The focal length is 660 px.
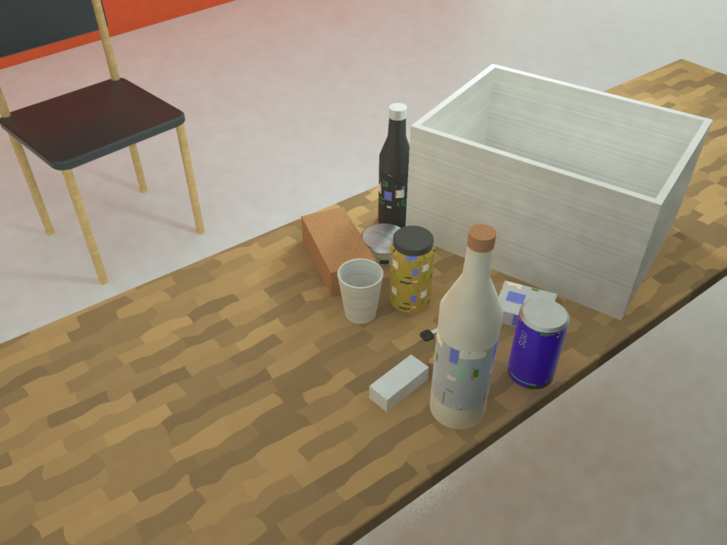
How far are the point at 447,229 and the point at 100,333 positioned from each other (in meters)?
0.592

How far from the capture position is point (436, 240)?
1.182 meters

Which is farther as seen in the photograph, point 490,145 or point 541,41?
point 541,41

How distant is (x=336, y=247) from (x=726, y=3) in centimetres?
428.0

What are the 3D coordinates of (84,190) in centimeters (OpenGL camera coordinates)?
(-108.7, 32.0, -258.7)

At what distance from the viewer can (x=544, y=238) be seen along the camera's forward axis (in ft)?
3.434

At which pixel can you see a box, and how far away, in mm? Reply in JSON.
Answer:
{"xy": [333, 243], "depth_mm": 1112}

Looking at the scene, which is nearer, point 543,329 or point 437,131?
point 543,329

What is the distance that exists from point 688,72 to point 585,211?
3.458 feet

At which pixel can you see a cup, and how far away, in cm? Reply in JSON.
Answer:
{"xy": [362, 297], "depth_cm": 99.4}

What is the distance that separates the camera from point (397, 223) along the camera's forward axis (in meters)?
1.223

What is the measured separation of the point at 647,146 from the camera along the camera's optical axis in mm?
1170

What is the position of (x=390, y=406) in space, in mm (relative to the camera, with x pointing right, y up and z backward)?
(36, -184, -909)

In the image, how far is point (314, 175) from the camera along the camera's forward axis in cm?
267.0

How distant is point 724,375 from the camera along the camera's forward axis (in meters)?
1.867

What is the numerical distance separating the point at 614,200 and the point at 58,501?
0.832 m

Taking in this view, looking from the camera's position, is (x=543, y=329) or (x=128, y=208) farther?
(x=128, y=208)

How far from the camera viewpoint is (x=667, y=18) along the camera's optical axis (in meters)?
4.030

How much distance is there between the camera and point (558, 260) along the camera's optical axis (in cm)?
105.4
